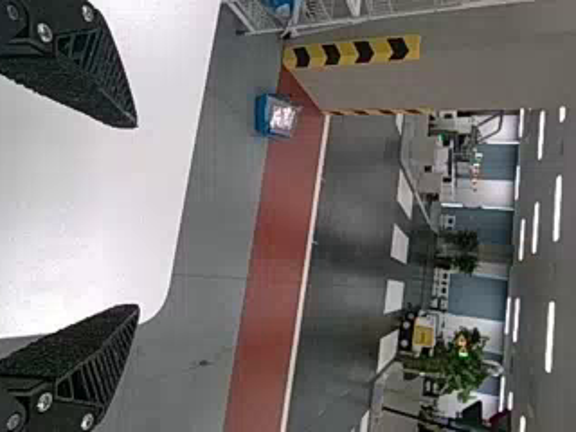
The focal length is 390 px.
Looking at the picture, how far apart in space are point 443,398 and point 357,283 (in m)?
5.664

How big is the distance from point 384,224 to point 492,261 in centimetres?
888.6

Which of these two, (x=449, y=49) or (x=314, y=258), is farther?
(x=314, y=258)

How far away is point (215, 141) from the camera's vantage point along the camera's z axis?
181.1cm

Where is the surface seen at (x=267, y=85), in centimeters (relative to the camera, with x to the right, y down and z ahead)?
(-11.7, -74.1, 221.2)

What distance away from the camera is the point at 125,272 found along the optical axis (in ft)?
1.206

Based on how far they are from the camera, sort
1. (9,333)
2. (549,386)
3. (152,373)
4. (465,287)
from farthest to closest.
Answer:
1. (465,287)
2. (549,386)
3. (152,373)
4. (9,333)

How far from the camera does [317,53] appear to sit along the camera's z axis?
7.417 feet

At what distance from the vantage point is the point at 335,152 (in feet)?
11.233

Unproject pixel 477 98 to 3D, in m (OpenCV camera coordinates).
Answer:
(1.187, -0.738, 2.424)

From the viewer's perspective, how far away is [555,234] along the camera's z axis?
7.283 metres

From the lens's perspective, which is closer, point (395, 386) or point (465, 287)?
point (395, 386)

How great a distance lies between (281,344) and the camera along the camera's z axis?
2.704 m

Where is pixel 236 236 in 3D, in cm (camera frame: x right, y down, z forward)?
(-26.8, 10.8, 205.1)

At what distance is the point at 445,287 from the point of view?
13.029 metres

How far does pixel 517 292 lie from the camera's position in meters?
10.801

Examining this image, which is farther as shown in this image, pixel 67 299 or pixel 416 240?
pixel 416 240

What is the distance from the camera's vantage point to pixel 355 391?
4795 millimetres

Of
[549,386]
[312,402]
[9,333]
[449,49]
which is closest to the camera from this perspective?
[9,333]

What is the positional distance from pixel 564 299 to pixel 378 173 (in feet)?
13.271

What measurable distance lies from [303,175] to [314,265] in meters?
0.781

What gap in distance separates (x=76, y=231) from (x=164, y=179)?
11.0 centimetres

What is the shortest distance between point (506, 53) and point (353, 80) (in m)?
0.858
